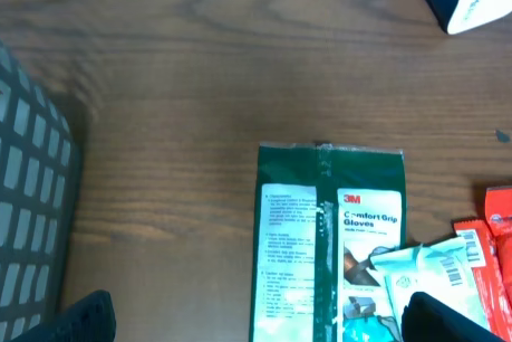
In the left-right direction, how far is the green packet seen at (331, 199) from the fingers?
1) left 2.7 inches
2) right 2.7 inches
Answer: 2)
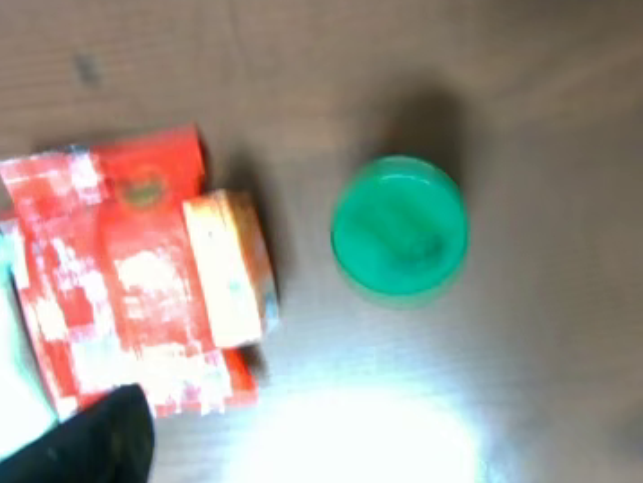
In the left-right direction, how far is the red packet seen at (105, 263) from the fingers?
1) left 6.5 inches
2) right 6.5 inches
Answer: 1)
